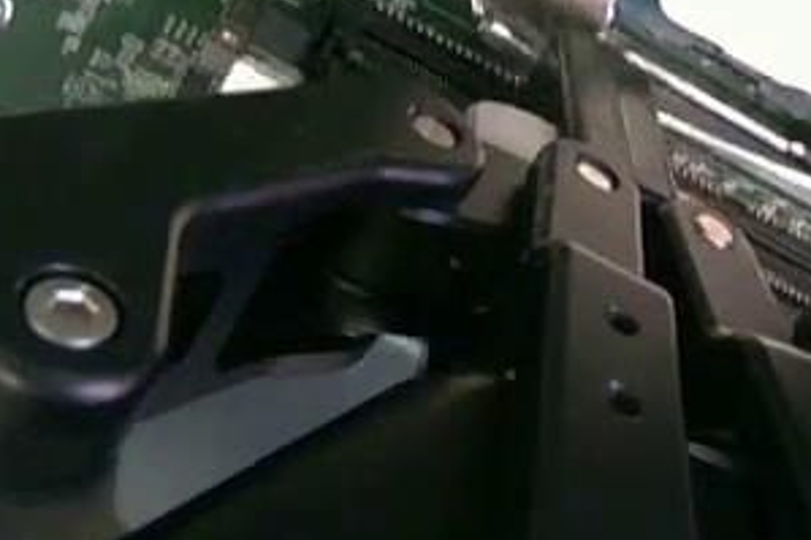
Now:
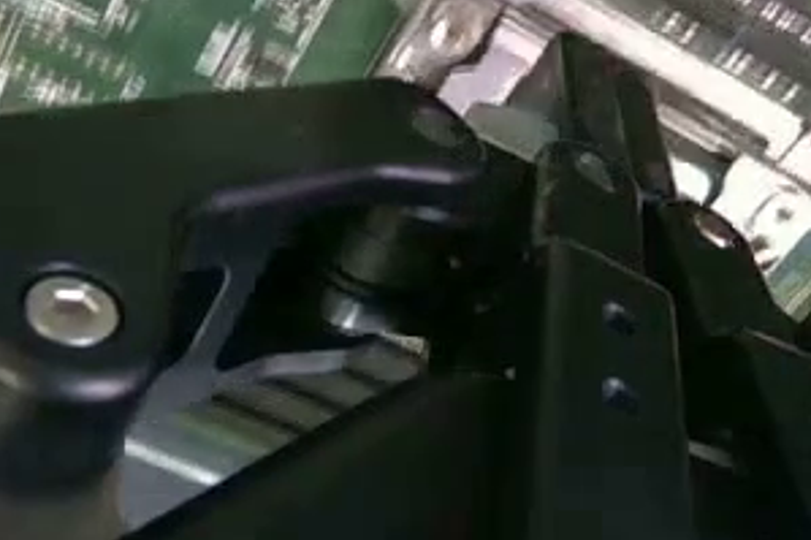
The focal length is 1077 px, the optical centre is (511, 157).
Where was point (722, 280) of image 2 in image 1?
on the gripper
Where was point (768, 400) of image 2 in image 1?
on the gripper
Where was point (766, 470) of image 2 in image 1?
on the gripper
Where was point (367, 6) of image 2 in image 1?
out of view
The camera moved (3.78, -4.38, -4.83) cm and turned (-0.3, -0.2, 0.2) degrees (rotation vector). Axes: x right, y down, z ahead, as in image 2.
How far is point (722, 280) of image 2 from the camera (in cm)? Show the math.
Same point in image 1: it moves with the camera, so can't triangulate
Depth ≈ 11.6 cm
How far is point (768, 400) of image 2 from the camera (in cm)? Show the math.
Same point in image 1: it moves with the camera, so can't triangulate
Depth ≈ 9.2 cm
